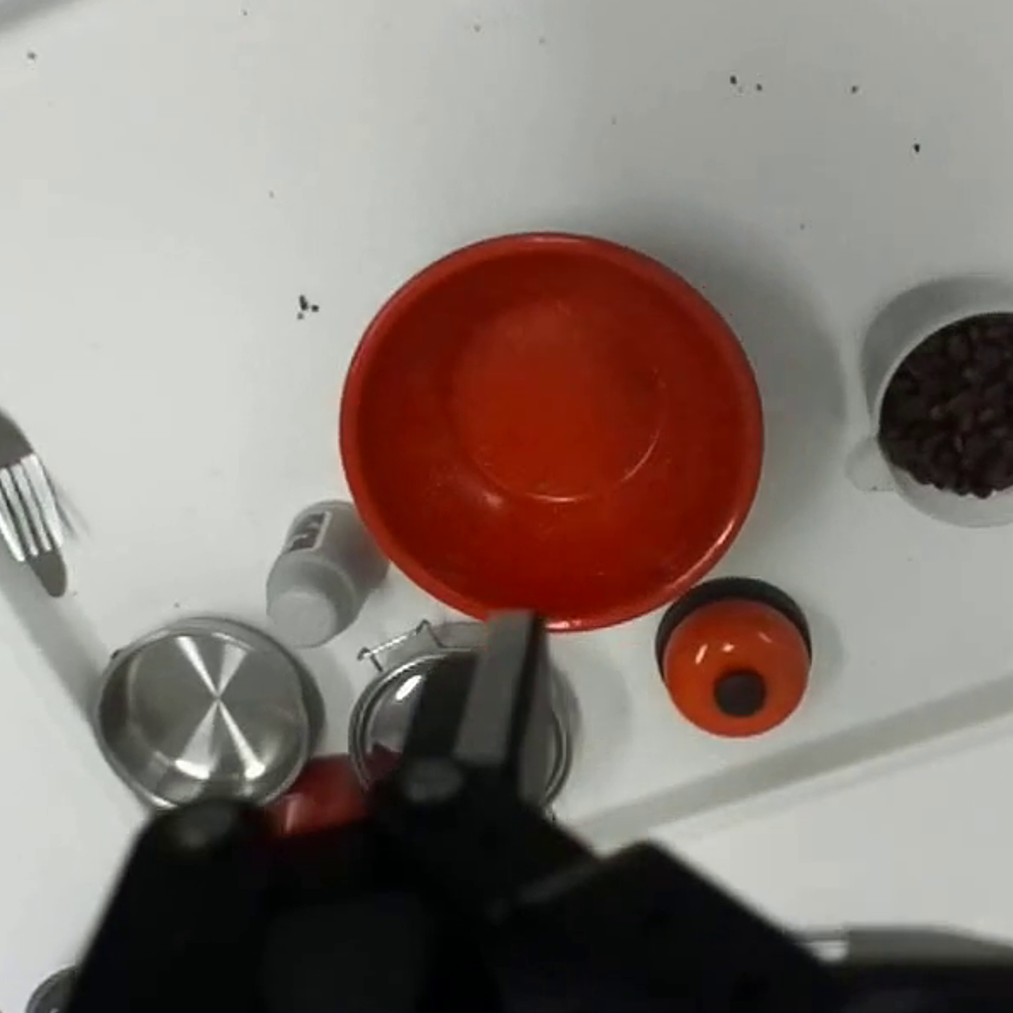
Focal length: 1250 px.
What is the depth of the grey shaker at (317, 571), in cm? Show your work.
Physical size ≈ 4.1 cm
Opposite edges: (284, 547), (362, 604)
Size in the image = √((362 − 284)² + (604 − 547)²) = 97 px
Depth = focal length × physical size ÷ size in the image = 1250 × 4.1 ÷ 97 = 52.8 cm
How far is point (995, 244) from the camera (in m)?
0.505
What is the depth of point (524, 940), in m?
0.096
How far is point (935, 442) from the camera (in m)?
0.460
